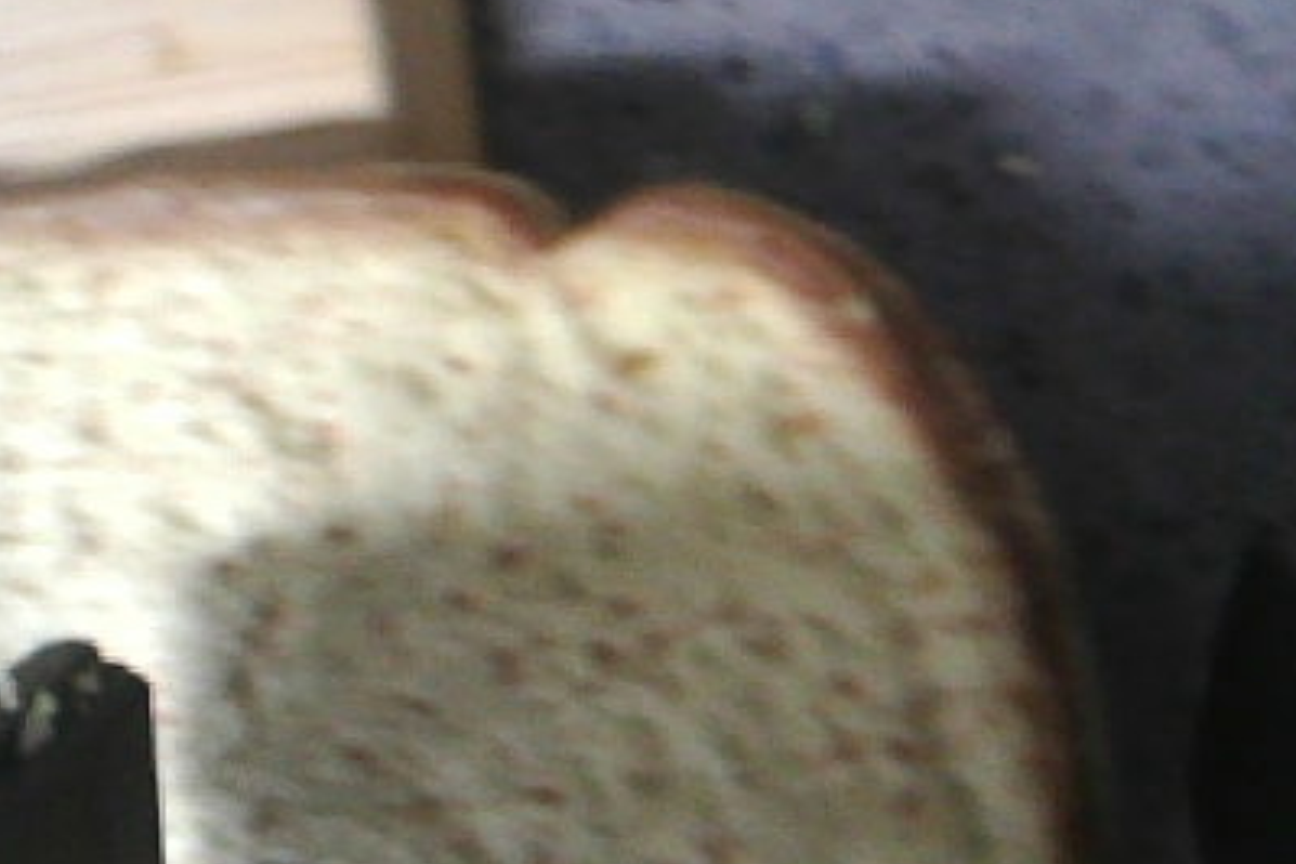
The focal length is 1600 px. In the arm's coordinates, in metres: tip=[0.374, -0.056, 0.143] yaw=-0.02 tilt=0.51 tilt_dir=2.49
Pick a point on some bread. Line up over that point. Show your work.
Bread: at (583, 589)
Where the gripper would land: (681, 739)
Offset right in the picture ≈ -0.007 m
Offset up in the picture ≈ 0.011 m
Picture right, in the arm's axes = (cos(yaw), sin(yaw)) = (cos(-0.02), sin(-0.02)) = (1.000, -0.020)
Picture up, in the arm's axes = (-sin(yaw), cos(yaw)) = (0.020, 1.000)
Move = offset right · picture right + offset up · picture up = -0.007 · (1.000, -0.020) + 0.011 · (0.020, 1.000) = (-0.007, 0.011) m
Goal = tip + move = (0.374, -0.056) + (-0.007, 0.011) = (0.367, -0.045) m
Length of the move = √((-0.007)² + 0.011²) = 0.013 m
Lined up to begin with (within 0.02 m)? 0.013 < 0.02, so yes
